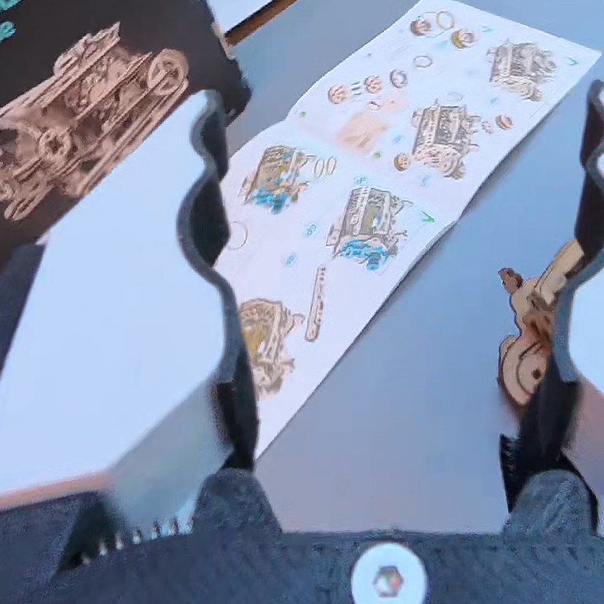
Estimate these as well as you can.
What's the camera depth reading for the spot at pixel (553, 243)? A rough figure will do. Say it as you would aloud.

Thirty centimetres

What's the depth to the spot at pixel (435, 305)? A rough figure will do. Say it as you would aloud.

Thirty-one centimetres

What is the Euclidean distance between the spot at pixel (339, 186) and the spot at pixel (384, 39)? A rough figure will do. Say it as you would aloud.

Thirteen centimetres

What's the distance to the spot at pixel (384, 39) from the camera position? A rough figure will do. Say it as you would aloud.

Forty-one centimetres

Distance, the spot at pixel (553, 243) to the spot at pixel (456, 258)? A rough figure will do. Say it as you would aloud.

Five centimetres

How far from the camera would you say the spot at pixel (456, 258) is? A rough figure will do. Say it as you would aloud.

Thirty-two centimetres

